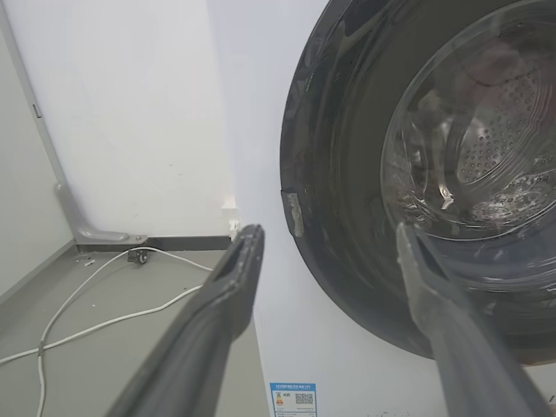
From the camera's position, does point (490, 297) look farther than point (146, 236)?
No

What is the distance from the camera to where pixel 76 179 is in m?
1.173

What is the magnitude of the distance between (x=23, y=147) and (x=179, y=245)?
50.6 centimetres

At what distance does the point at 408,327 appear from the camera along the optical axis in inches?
15.09

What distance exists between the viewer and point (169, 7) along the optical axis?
0.866 meters

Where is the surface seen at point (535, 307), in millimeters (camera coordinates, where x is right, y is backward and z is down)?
(306, -358, 119)

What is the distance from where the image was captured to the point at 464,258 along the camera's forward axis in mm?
395

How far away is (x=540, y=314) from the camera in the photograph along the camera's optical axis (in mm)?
357

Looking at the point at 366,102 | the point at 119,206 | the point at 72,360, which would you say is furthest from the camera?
the point at 119,206

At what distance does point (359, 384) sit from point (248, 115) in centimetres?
42.3

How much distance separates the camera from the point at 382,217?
353mm

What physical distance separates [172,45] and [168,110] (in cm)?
17.4

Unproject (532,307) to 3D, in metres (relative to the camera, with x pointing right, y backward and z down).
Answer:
(0.302, -0.359, 0.120)

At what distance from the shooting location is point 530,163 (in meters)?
0.355

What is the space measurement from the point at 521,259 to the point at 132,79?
0.994 meters

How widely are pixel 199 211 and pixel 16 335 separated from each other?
563mm

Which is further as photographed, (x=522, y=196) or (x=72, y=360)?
(x=72, y=360)

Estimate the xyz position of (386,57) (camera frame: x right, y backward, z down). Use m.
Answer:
(0.089, -0.273, -0.127)

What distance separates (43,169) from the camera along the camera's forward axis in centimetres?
111.6

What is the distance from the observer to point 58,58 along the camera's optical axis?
978 millimetres

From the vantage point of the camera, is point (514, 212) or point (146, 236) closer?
point (514, 212)

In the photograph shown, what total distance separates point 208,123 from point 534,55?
851mm

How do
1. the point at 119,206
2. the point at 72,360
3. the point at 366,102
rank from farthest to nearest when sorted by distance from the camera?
the point at 119,206 > the point at 72,360 > the point at 366,102
